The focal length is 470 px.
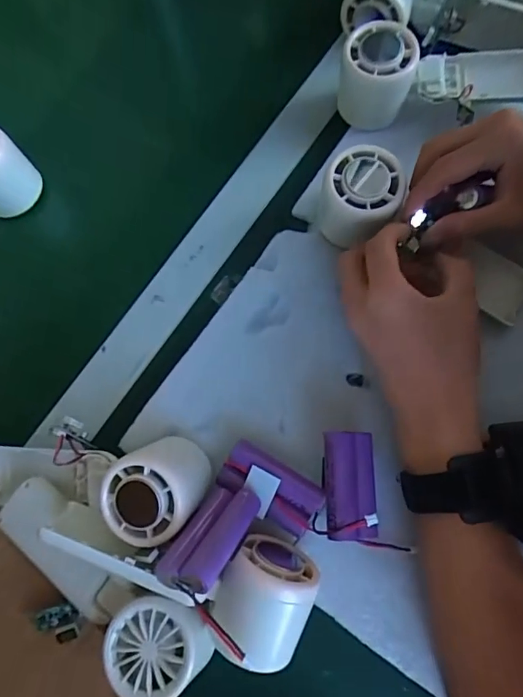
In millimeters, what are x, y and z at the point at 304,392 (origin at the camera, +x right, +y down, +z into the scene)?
(32, 33, 346)

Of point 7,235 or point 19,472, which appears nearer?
point 19,472

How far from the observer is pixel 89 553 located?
27.4 centimetres

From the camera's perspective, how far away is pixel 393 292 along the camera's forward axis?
0.271 m

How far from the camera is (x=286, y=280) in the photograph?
0.365 m

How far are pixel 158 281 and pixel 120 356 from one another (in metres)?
0.068

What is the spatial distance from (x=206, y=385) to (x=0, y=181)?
0.242 metres

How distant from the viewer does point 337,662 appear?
0.994 feet

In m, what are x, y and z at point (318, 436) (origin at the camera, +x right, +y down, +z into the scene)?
(0.041, 0.062, 0.334)

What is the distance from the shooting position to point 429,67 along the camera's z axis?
36.6 centimetres

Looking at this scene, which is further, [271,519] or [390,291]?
[271,519]

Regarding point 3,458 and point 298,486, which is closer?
point 298,486

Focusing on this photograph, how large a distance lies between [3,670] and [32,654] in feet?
0.070

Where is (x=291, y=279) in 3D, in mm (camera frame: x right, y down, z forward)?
(23, -53, 364)

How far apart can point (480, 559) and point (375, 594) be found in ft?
0.244

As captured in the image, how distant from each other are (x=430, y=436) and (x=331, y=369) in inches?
3.50

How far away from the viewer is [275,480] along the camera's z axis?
302 millimetres

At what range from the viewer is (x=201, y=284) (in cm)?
38.6

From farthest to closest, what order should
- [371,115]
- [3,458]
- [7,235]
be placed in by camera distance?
[7,235] > [371,115] > [3,458]

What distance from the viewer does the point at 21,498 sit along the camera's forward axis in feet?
1.045

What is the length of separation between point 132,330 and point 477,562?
28.6cm

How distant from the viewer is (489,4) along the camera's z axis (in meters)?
0.386

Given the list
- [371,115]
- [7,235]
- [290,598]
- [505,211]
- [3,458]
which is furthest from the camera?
[7,235]
